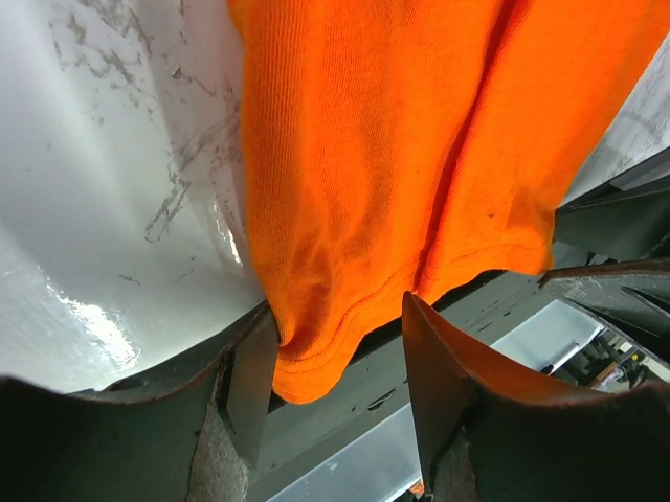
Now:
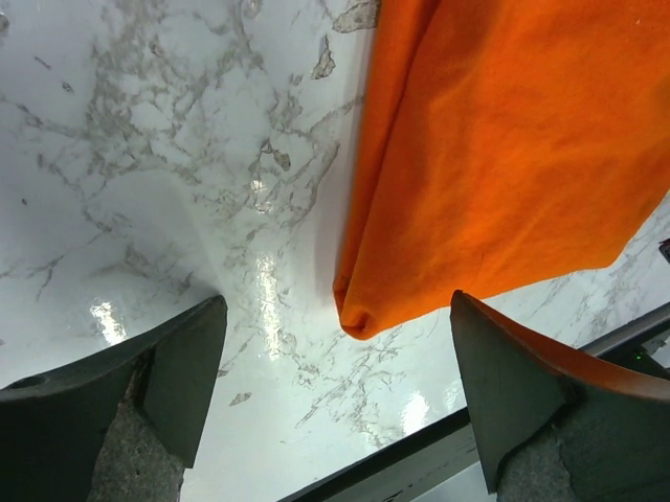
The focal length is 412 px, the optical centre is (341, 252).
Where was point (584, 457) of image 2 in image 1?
on the gripper
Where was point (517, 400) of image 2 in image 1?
on the gripper
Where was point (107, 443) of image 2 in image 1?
on the gripper
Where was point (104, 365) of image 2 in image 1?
on the gripper
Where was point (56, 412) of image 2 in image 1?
on the gripper
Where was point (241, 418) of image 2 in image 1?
out of view
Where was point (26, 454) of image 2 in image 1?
on the gripper
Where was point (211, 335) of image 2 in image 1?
on the gripper
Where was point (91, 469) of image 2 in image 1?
on the gripper
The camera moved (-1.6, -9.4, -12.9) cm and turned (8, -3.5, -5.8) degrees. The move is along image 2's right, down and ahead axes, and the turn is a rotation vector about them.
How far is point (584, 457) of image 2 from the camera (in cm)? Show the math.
Same point in image 1: it moves with the camera, so can't triangulate
Depth by eye ~ 6.7 cm
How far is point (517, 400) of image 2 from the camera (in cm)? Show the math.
Same point in image 1: it moves with the camera, so can't triangulate
Depth by eye ~ 9.2 cm
